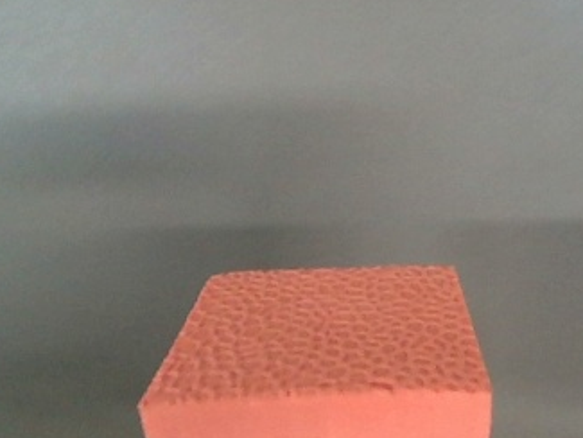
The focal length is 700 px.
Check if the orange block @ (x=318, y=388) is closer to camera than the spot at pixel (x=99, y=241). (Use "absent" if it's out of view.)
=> Yes
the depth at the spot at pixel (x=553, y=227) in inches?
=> 9.8 inches
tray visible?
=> No
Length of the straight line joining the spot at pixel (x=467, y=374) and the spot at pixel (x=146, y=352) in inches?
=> 7.7 inches
